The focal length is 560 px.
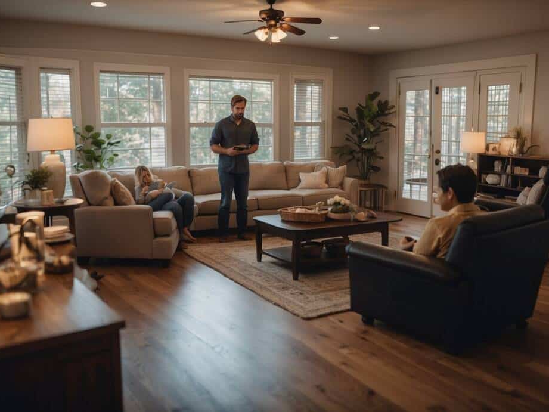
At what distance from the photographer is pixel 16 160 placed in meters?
6.02

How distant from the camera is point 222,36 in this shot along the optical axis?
23.0 feet

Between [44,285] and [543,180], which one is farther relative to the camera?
[543,180]

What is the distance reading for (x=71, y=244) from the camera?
10.9 ft

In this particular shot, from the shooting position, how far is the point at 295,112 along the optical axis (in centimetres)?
808

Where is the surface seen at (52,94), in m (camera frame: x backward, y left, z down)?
(-6.13, 2.46, -1.23)

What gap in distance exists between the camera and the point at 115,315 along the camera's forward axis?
189cm

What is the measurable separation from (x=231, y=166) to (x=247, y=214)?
0.66m

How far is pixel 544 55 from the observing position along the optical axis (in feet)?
20.6

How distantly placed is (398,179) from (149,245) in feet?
15.0

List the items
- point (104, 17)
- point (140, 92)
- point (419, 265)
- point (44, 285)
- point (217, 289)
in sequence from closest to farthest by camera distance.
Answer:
point (44, 285) < point (419, 265) < point (217, 289) < point (104, 17) < point (140, 92)

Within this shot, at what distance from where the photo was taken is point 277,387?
2.80 metres

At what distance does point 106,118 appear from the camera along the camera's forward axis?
21.6 ft

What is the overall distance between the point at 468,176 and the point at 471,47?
4557 millimetres

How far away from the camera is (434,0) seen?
4.80 metres

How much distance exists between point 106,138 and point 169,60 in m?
1.27

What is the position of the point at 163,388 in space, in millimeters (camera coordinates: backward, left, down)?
(-2775, 554, 911)

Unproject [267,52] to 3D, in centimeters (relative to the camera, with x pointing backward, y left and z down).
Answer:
(-759, 10, -209)

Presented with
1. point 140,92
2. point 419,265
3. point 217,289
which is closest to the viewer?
point 419,265

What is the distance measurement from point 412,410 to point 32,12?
5038mm

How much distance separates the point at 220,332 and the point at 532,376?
181cm

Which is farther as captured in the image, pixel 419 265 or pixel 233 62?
pixel 233 62

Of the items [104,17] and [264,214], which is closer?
[104,17]
